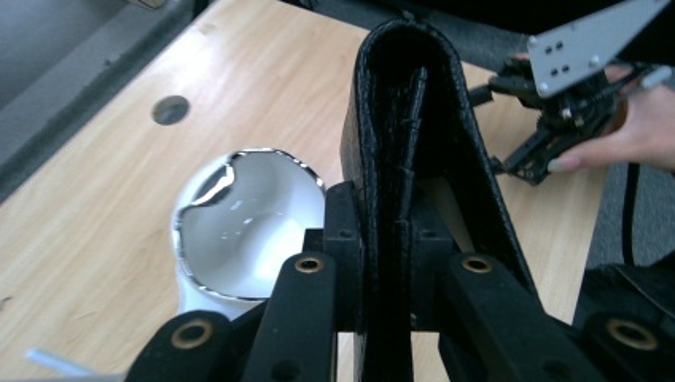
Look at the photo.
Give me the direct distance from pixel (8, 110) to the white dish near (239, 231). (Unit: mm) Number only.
1413
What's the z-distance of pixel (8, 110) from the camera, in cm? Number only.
121.5
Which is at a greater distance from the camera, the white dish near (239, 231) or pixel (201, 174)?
white dish near (239, 231)
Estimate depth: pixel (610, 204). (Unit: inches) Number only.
39.3
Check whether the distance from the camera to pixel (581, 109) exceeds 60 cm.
No.
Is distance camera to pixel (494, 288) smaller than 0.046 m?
No.
